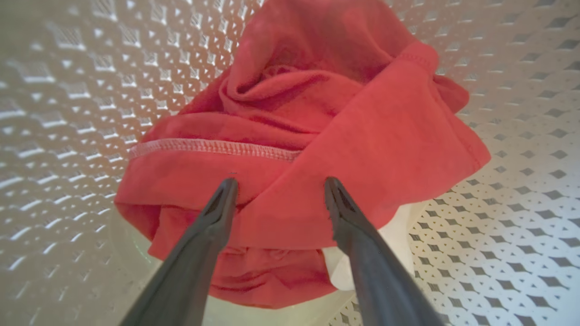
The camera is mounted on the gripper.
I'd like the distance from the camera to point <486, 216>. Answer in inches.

5.7 inches

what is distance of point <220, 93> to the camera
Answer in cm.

12.0 centimeters

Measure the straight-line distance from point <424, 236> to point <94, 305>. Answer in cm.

23.0 centimeters

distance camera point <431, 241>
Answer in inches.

6.5 inches

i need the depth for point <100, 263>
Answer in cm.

12.9 centimeters

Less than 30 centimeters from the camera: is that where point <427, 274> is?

Yes

